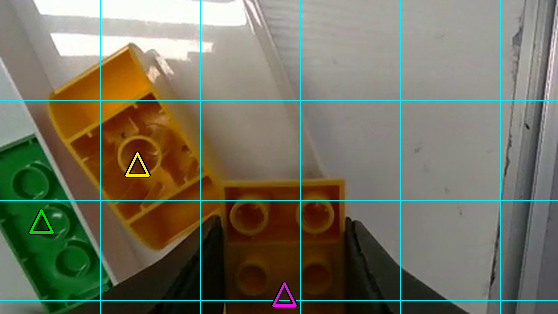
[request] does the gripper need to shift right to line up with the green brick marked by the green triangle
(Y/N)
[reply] N
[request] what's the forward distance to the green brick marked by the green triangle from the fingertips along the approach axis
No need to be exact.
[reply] 0.02m
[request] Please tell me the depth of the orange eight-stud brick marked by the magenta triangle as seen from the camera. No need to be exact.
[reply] 0.14m
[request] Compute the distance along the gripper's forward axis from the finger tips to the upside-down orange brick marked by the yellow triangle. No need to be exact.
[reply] 0.02m
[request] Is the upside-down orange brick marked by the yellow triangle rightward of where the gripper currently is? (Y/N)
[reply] N
